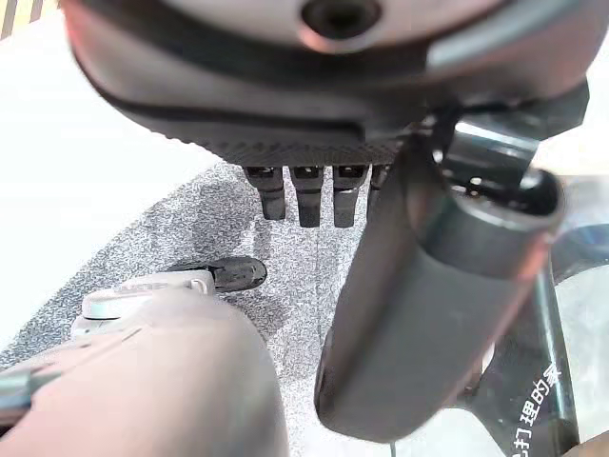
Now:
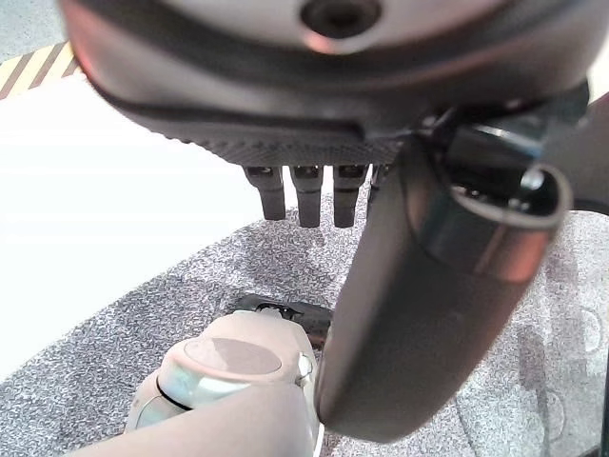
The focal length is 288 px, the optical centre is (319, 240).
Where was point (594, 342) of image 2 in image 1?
hidden
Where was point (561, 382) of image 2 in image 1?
hidden
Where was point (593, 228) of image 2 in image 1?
hidden
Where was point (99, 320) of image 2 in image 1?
[39, 319]
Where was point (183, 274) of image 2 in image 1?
[104, 263]
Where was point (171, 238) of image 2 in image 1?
[81, 233]
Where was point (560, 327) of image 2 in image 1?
hidden
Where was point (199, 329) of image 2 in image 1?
[136, 305]
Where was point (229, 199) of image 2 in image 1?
[127, 183]
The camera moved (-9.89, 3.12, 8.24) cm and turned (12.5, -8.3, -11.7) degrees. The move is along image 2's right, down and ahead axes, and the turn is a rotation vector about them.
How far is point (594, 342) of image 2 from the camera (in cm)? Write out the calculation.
Same point in image 1: hidden, so can't triangulate
Depth ~ 59.3 cm
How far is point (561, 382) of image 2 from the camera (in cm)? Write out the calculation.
Same point in image 1: hidden, so can't triangulate
Depth ~ 56.7 cm
